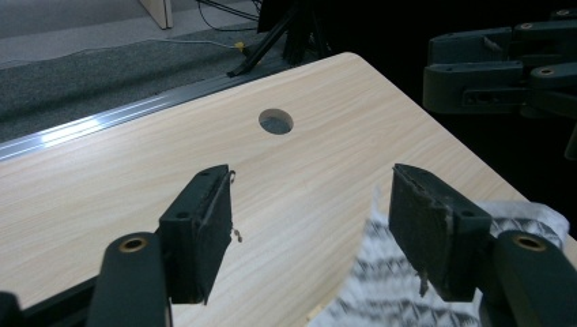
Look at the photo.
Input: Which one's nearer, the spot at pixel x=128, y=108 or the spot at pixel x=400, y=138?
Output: the spot at pixel x=400, y=138
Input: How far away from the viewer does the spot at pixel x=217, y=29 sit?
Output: 155.3 centimetres
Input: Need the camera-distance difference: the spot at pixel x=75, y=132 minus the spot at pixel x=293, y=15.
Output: -25.3 centimetres
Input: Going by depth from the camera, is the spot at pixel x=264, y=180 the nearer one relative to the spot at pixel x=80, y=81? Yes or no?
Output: yes
